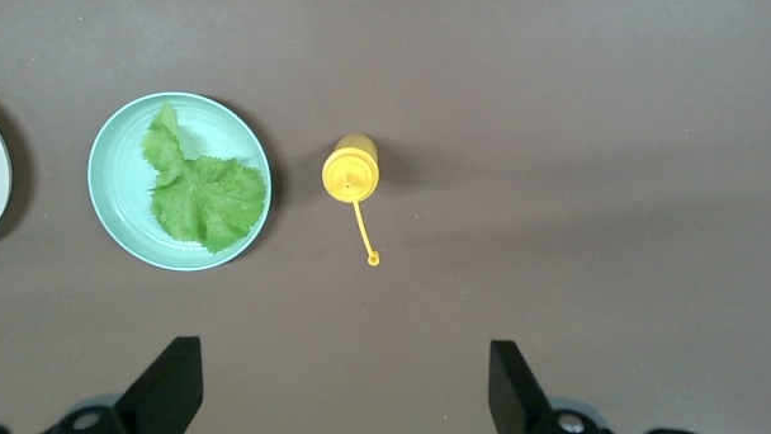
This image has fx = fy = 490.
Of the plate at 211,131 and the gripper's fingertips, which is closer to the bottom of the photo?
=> the gripper's fingertips
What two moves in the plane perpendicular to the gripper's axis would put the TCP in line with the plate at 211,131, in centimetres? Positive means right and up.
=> [-17.3, 6.0]
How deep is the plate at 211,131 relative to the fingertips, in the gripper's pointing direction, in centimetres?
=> 38.5
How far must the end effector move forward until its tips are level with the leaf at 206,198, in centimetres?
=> 38.2
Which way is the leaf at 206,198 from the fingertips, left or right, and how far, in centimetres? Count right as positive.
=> -18.1
